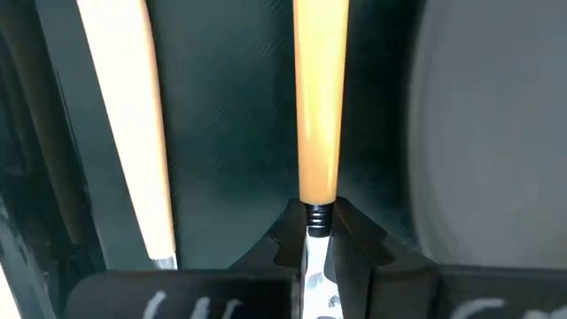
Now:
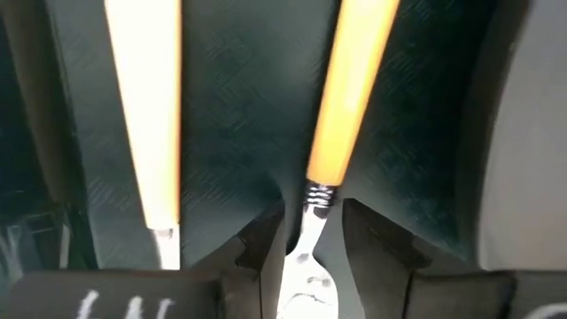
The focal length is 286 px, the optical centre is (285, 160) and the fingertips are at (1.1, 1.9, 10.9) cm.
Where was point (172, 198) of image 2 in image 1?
[168, 230]
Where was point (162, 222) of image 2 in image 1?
[162, 252]
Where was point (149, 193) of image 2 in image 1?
[147, 230]
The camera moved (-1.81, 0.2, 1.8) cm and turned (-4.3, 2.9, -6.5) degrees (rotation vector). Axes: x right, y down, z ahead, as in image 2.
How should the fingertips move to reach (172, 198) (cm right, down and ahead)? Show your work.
Same point in image 1: (168, 230)
Lens distortion: small
Without the rotation = (168, 230) rotated by (4.3, -2.9, 6.5) degrees = (146, 194)
Shift in x = 146 - 172 = -26 px
Pixels from centre = 146 - 285 = -139 px
Depth = (focal length * move right - pixels from centre * move ahead) / shift = (286 * (-1.81) - (-139) * 1.8) / (-26) = (-517.66 - (-250.2)) / (-26) = -267.46 / (-26) = 10.3 cm
Right of the camera = (x - centre x) * depth / focal length = (172 - 285) * 10.3 / 286 = -4.1 cm
Down from the camera = (y - centre y) * depth / focal length = (198 - 160) * 10.3 / 286 = 1.4 cm
From the fingertips = (right, down, depth) - fingertips = (-4.1, 1.4, 10.3) - (1.1, 1.9, 10.9) = (-5.2, -0.5, -0.6) cm
Between the fingers? no
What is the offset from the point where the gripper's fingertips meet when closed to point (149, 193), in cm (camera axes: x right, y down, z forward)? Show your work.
Same point in image 1: (147, 230)
Lens distortion: small
Without the rotation = (147, 230) rotated by (4.3, -2.9, 6.5) degrees = (125, 192)
Shift in x = 125 - 149 = -24 px
Pixels from centre = 125 - 285 = -160 px
Depth = (focal length * move right - pixels from centre * move ahead) / shift = (286 * (-1.81) - (-160) * 1.8) / (-24) = (-517.66 - (-288)) / (-24) = -229.66 / (-24) = 9.6 cm
Right of the camera = (x - centre x) * depth / focal length = (149 - 285) * 9.6 / 286 = -4.6 cm
Down from the camera = (y - centre y) * depth / focal length = (193 - 160) * 9.6 / 286 = 1.1 cm
From the fingertips = (right, down, depth) - fingertips = (-4.6, 1.1, 9.6) - (1.1, 1.9, 10.9) = (-5.7, -0.8, -1.3) cm
Between the fingers? no
